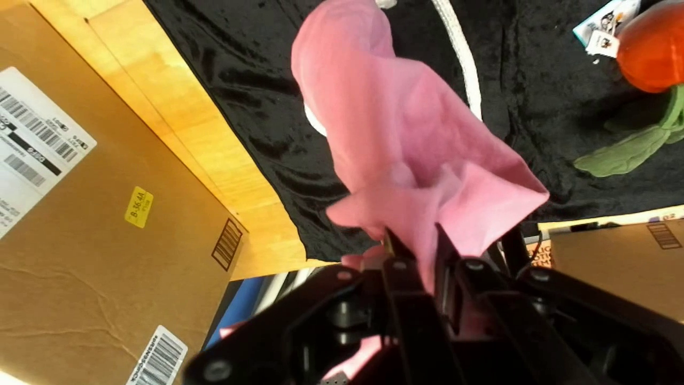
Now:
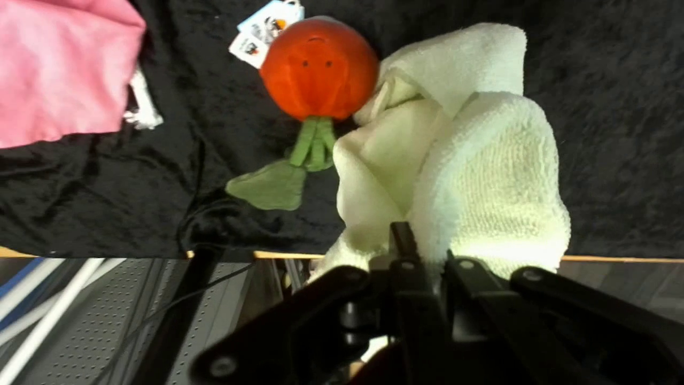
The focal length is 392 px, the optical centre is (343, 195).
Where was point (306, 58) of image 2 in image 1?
out of view
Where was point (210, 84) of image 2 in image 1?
[536, 83]
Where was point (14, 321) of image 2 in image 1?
hidden
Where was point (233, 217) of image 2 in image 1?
hidden
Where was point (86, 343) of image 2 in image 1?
hidden
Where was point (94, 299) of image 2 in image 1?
hidden
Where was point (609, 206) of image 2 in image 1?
out of view
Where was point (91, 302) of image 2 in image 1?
hidden
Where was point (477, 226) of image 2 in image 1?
out of view
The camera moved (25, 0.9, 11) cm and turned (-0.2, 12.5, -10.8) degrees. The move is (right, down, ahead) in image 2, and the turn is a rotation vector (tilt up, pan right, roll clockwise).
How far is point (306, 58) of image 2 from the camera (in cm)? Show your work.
Same point in image 1: out of view, so can't triangulate
Estimated depth ≈ 26.4 cm
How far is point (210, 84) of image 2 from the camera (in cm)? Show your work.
Same point in image 1: (536, 83)
Lens distortion: small
Without the rotation = (536, 83) rotated by (0.2, -12.5, 10.8) degrees = (455, 118)
Disparity in x = 455 - 210 = 245 px
Pixels from centre = 455 - 343 = 112 px
Depth = (focal length · move right - pixels from centre · move ahead) / disparity = (392 · 25 - 112 · 11) / 245 = (9800 - 1232) / 245 = 8568 / 245 = 35.0 cm
